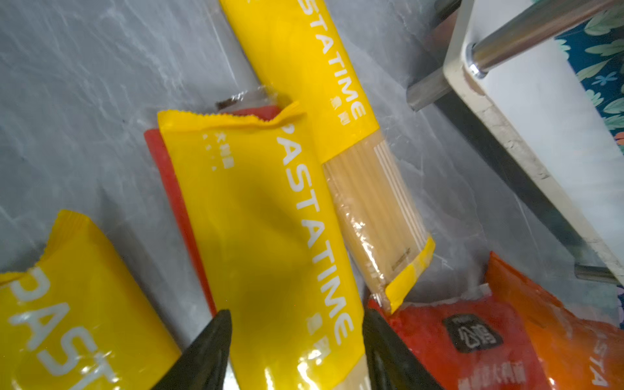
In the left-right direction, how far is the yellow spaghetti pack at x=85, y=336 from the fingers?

Should be 9.5 cm to the left.

